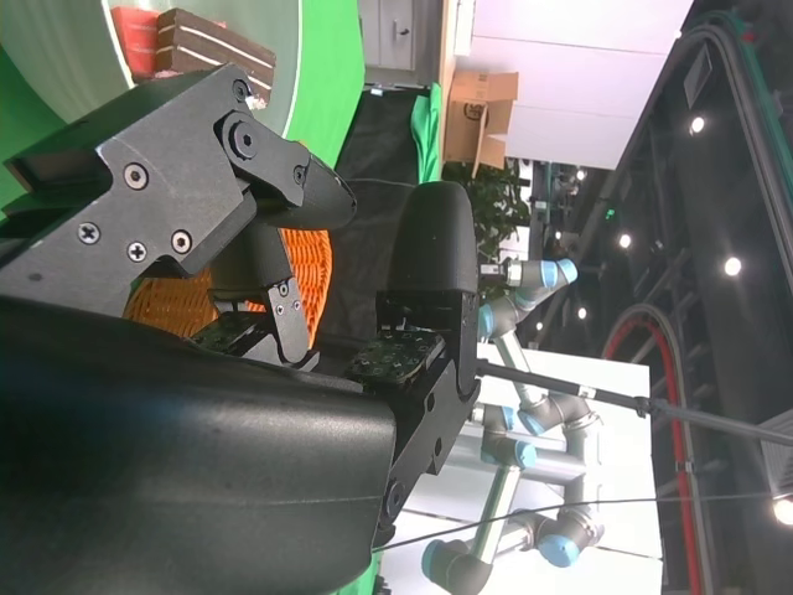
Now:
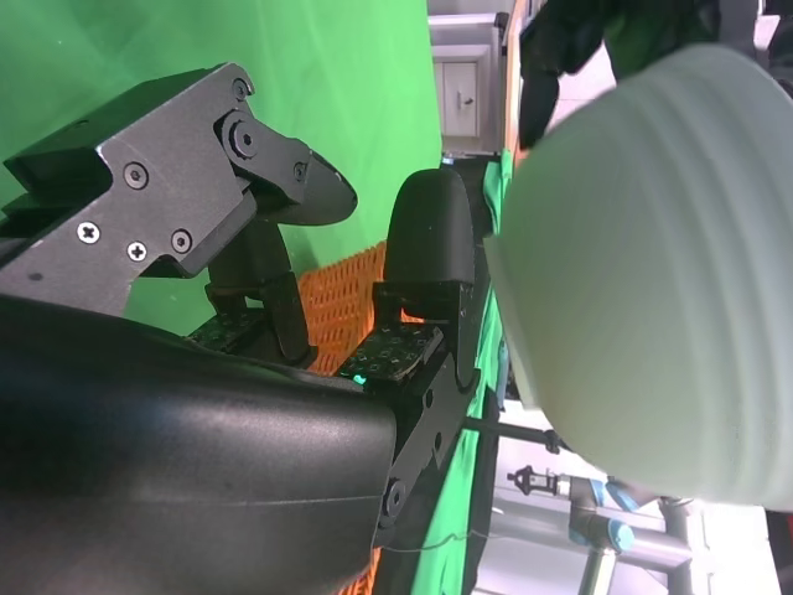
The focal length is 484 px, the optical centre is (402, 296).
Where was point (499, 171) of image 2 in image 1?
[428, 106]
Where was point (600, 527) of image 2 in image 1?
[508, 448]
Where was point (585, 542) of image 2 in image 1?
[494, 461]
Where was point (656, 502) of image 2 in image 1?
[560, 426]
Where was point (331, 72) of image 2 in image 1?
out of view
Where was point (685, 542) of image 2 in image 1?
[581, 459]
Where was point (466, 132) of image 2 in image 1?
[401, 65]
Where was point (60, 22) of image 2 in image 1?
out of view
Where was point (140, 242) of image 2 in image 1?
on the gripper
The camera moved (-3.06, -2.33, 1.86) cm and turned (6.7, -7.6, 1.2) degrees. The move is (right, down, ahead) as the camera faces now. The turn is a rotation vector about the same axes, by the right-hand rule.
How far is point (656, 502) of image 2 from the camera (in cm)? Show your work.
Same point in image 1: (560, 426)
Lens distortion: small
Corrected for the turn = (560, 426) rotated by (-6.7, 7.6, -1.2) degrees = (647, 494)
Shift in x = 647 - 656 = -9 px, too small to triangulate
Depth by eye ≈ 164.0 cm
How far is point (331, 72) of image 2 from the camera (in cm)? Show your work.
Same point in image 1: out of view, so can't triangulate
Depth by eye ≈ 43.1 cm
